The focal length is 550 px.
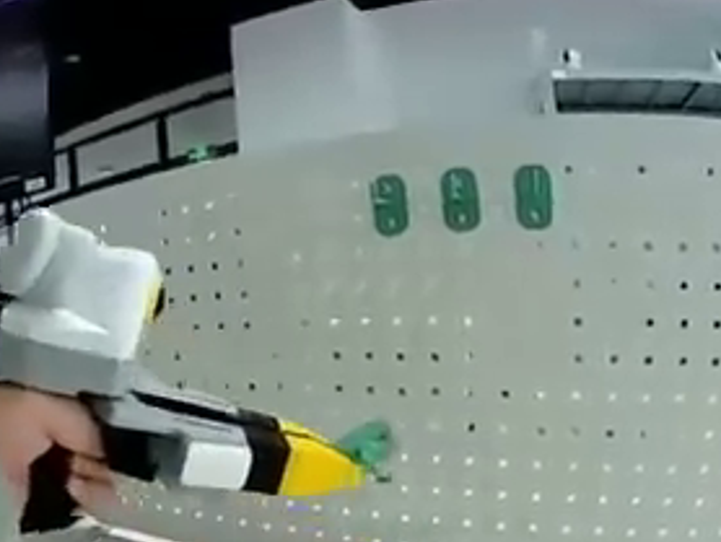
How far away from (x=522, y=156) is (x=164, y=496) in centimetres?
44.0

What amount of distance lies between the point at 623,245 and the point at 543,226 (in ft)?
0.186

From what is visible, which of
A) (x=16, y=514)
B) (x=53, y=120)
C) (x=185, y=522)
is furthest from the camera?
(x=53, y=120)

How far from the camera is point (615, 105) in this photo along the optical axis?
2433mm

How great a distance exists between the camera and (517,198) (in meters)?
0.364

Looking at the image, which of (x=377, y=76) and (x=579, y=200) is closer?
(x=579, y=200)

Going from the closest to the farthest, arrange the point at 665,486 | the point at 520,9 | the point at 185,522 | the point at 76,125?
the point at 665,486, the point at 185,522, the point at 520,9, the point at 76,125

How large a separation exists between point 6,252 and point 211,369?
27.7 centimetres

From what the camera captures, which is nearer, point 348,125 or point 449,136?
point 449,136

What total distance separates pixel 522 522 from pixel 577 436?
0.257 ft

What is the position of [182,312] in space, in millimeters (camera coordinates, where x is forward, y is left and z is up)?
(459, 153, -33)

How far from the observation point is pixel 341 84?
286.8cm

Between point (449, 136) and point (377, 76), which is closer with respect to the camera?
point (449, 136)

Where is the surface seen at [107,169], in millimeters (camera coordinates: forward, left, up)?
(4331, 2117, 951)

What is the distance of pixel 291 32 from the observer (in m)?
2.945

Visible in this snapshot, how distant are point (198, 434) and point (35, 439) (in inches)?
2.81

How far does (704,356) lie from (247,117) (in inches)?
117.03

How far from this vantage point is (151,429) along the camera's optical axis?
20.6 cm

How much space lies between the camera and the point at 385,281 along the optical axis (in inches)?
15.64

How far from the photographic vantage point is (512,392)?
0.369 metres

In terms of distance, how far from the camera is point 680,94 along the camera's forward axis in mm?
2180

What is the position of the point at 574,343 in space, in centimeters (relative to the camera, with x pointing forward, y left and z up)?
(35.4, -14.7, -4.4)

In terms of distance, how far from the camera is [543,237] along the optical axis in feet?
1.179
